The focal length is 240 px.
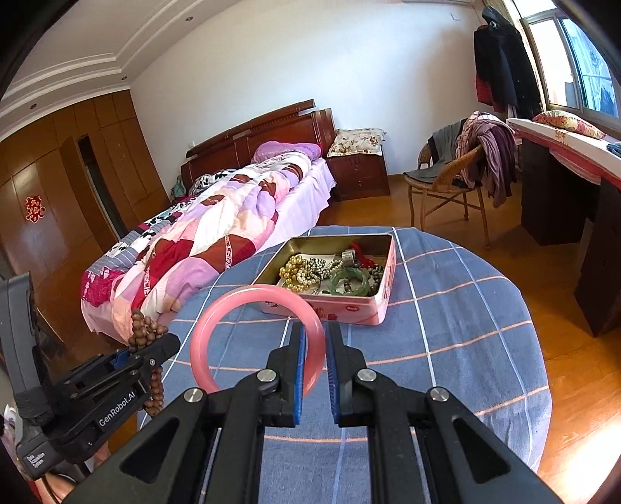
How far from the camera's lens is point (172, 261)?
2.914ft

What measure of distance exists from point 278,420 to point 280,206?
1.237m

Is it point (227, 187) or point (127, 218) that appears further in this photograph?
point (127, 218)

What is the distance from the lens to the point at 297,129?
6.798 feet

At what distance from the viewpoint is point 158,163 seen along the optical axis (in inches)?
111.92

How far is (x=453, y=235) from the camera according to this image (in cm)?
134.0

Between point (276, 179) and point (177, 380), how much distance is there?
4.014ft

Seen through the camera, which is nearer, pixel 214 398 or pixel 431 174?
pixel 214 398

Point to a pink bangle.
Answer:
[233, 310]

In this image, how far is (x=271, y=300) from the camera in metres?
0.140

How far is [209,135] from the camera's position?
8.106 ft

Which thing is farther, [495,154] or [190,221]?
[190,221]

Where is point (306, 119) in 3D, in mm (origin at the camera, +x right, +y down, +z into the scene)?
(-62, -1444, 2017)

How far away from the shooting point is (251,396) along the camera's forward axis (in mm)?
65

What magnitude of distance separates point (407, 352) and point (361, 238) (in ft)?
0.698

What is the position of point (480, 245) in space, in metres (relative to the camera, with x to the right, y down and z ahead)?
(1.015, -0.130, 1.188)

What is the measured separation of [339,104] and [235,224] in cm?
189.7

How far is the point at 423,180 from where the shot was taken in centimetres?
114.8
